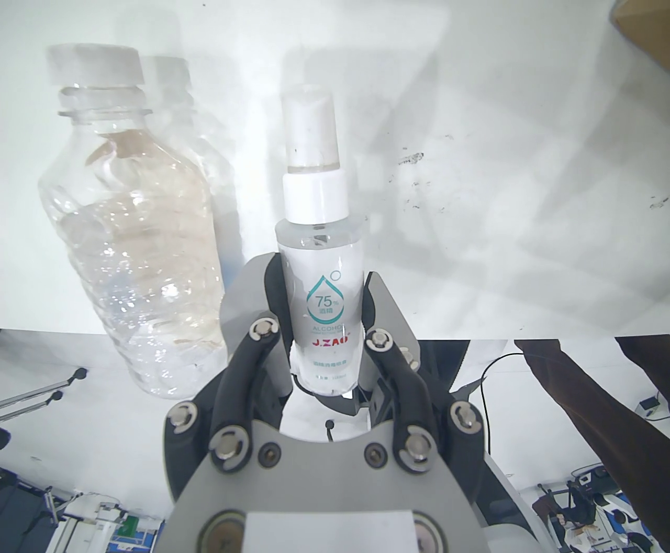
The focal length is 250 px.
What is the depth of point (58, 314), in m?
0.203
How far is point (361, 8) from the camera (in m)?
0.094
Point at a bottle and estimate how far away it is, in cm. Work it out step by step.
Pixel: (320, 239)
Endpoints: (277, 241), (362, 239)
Span in the image = sqrt((362 - 277)^2 + (241 - 239)^2) = 85 px
Physical span: about 3.6 cm
Depth = focal length * physical span / span in the image = 250 * 3.6 / 85 = 10.6 cm
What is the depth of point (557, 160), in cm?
12.9
